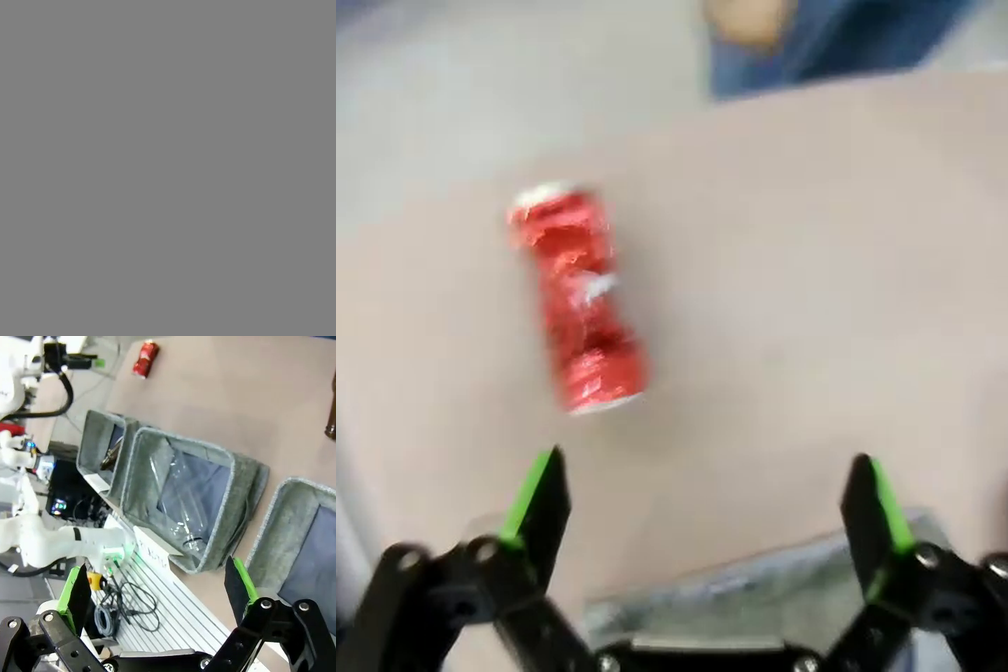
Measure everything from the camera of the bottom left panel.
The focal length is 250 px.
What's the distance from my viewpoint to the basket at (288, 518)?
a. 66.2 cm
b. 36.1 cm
b.
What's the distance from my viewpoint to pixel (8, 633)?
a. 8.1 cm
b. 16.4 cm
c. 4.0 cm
a.
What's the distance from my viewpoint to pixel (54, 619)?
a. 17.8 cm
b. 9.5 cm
b.
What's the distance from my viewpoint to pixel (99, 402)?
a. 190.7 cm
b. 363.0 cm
a.
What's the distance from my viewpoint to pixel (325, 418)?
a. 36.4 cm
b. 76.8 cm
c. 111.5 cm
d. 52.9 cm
a.
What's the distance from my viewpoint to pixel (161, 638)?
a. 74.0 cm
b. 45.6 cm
a.
